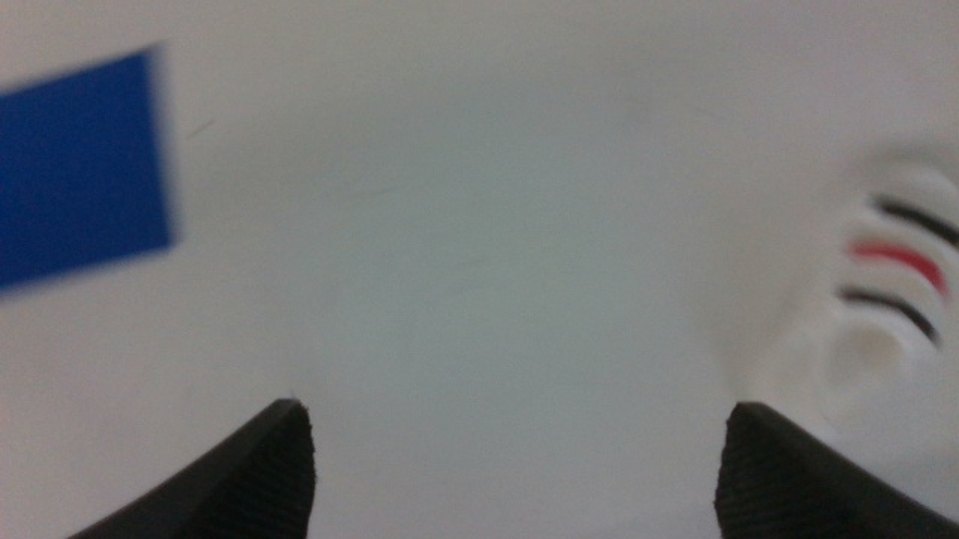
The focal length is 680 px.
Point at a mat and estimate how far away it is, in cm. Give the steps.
Pixel: (75, 166)
Edges: (67, 73), (87, 265)
Size in pixels = sqrt((87 - 67)**2 + (265 - 73)**2) = 193 px
Physical size ~ 10.6 cm
Depth = focal length * physical size / size in pixels = 680 * 10.6 / 193 = 37.3 cm
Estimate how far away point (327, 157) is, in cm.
34.1
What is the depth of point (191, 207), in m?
0.351
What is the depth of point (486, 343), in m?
0.322
